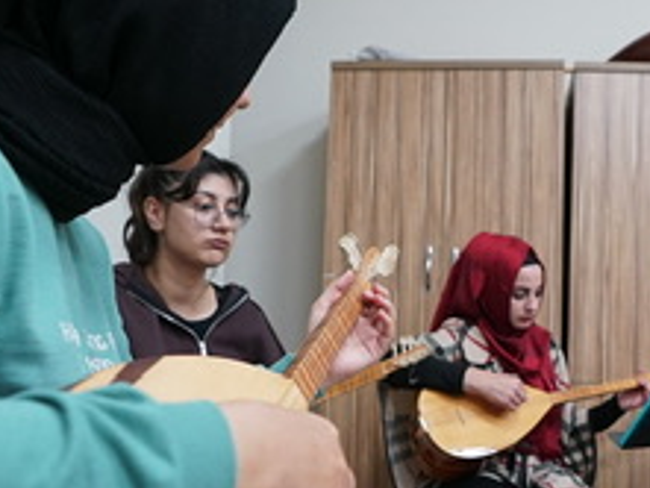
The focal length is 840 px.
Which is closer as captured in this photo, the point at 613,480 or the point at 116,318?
the point at 116,318

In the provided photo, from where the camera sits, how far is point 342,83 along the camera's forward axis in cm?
318

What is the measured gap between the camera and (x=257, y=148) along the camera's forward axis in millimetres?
3677

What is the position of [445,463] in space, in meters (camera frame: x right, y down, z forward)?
(0.35, 0.63, 2.35)

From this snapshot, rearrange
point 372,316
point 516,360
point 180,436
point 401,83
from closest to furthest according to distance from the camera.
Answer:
point 180,436 → point 372,316 → point 516,360 → point 401,83

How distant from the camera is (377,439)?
9.86 ft

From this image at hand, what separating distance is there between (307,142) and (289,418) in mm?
3072

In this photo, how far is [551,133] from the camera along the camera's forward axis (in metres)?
2.95

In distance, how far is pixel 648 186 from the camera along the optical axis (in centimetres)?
286

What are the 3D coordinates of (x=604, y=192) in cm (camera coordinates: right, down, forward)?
(100, -19, 290)

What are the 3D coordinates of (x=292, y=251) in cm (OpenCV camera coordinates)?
(-11, 4, 359)

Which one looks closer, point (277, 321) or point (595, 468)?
point (595, 468)

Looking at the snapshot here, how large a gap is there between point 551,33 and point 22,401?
327 cm

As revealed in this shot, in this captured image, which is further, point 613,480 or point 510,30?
point 510,30

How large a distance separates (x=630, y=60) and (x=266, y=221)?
160cm

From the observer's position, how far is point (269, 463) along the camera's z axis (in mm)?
577

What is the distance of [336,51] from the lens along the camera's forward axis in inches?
144

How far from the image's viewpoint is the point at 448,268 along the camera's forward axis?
3005 mm

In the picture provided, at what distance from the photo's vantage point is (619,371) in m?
2.82

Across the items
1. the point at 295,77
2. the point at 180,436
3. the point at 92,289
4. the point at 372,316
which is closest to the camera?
the point at 180,436

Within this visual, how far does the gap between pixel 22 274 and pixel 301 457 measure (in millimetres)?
252

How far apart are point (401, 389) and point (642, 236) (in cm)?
105

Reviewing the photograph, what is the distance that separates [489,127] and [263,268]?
1155 mm
